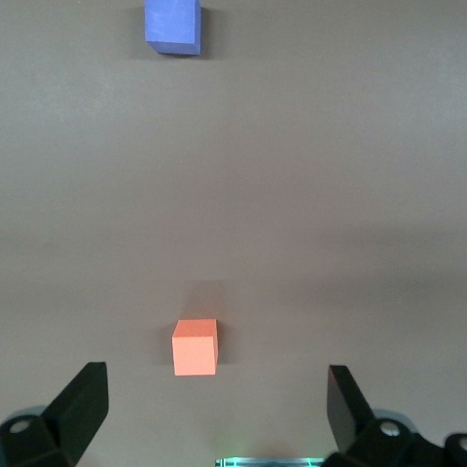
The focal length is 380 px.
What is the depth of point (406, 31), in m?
0.505
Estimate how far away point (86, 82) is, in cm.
51.4
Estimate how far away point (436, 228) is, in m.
0.570
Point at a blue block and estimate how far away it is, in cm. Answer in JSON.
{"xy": [172, 19], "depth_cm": 44.1}
